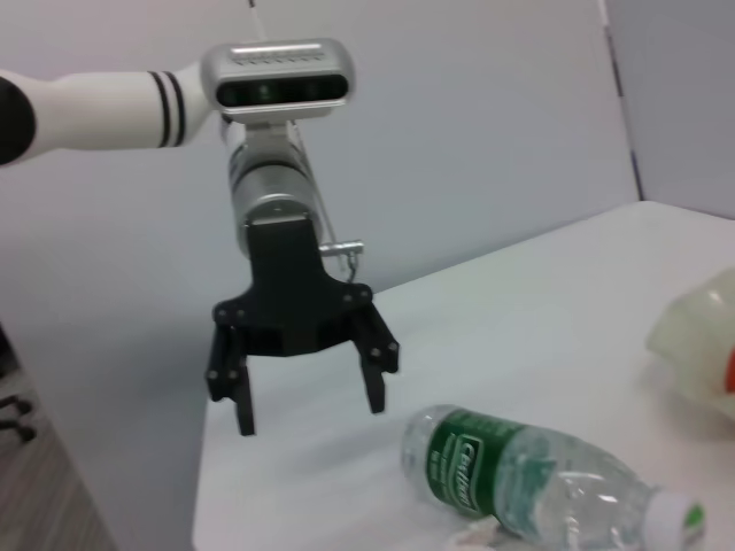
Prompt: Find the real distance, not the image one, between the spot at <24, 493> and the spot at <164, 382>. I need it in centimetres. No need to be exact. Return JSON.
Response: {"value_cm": 191}

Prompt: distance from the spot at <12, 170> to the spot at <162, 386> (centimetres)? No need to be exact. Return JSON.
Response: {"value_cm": 30}

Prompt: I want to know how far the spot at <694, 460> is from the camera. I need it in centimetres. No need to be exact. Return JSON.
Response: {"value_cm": 42}

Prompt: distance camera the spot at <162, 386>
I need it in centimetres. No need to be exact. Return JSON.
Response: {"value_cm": 87}

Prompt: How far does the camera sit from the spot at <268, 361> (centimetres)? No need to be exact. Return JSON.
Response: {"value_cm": 78}

